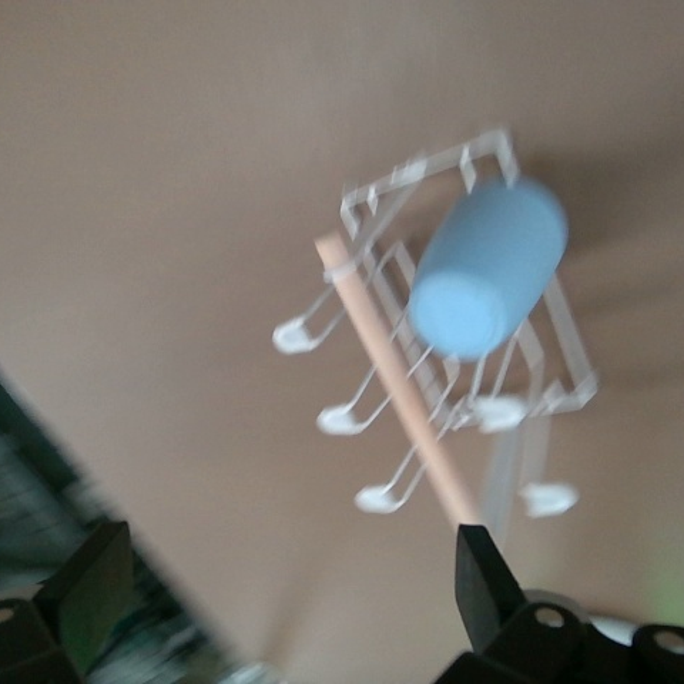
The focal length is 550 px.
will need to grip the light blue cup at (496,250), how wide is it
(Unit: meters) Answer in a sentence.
A grasp on the light blue cup at (496,250) requires a jaw opening of about 0.067 meters.
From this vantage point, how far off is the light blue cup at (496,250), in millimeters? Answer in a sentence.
The light blue cup at (496,250) has a depth from the camera of 283 millimeters.
